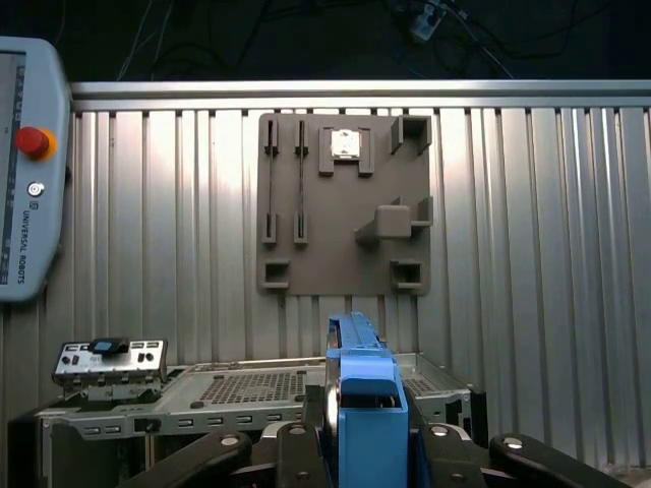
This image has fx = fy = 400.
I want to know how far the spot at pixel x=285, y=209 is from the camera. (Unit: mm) About 476 millimeters.
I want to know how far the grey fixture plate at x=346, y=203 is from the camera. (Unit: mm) About 481 millimeters.
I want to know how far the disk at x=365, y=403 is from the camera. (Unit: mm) About 115 millimeters.
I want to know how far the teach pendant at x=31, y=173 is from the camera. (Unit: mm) About 438 millimeters.
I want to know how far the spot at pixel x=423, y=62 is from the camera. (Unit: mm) About 1334 millimeters.
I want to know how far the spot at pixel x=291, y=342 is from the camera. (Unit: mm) About 475 millimeters.
